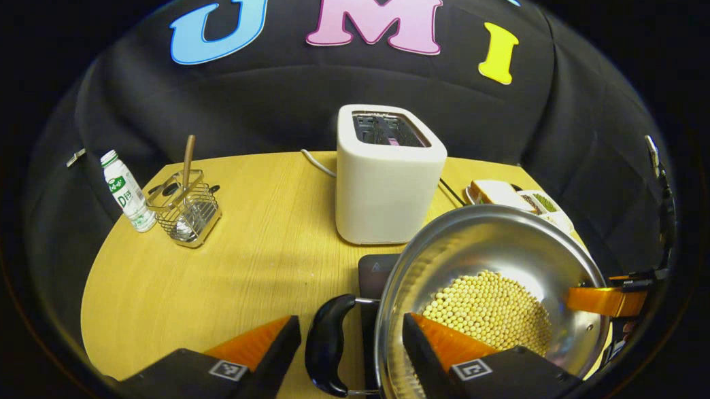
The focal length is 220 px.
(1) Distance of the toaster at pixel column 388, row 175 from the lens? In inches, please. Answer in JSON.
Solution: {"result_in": 8.7}
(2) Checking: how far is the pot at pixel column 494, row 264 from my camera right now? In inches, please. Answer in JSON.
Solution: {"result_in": 8.4}
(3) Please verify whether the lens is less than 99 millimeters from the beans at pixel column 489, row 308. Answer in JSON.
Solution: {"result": false}
